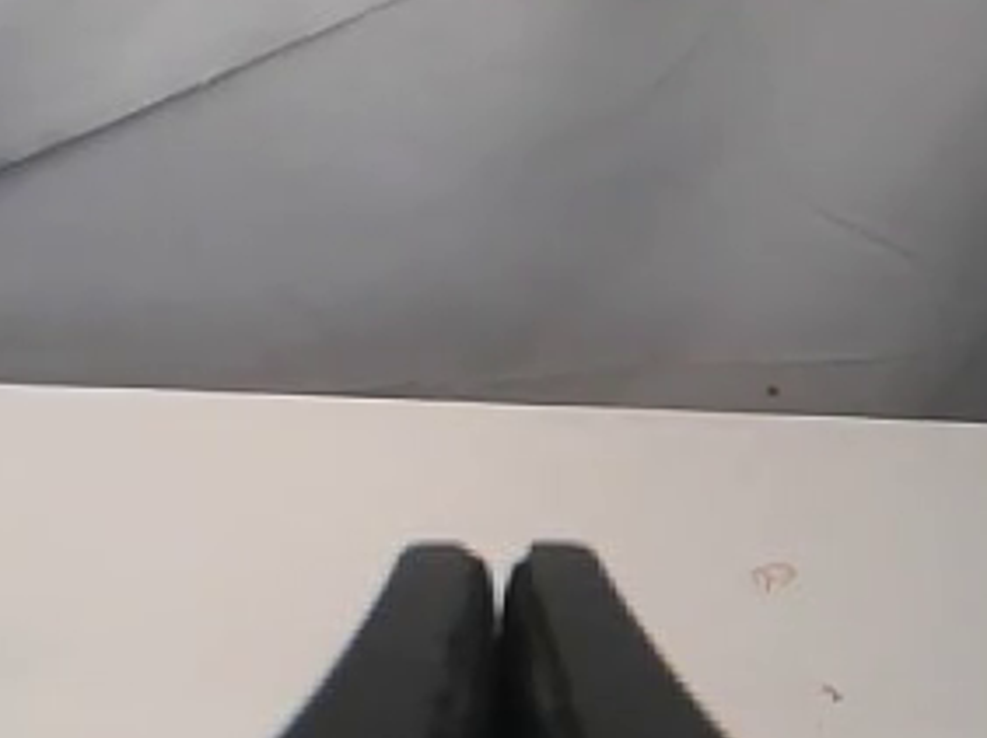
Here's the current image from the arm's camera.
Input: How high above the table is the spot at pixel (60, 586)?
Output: It's 0 mm up.
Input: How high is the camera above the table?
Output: The camera is at 305 mm.
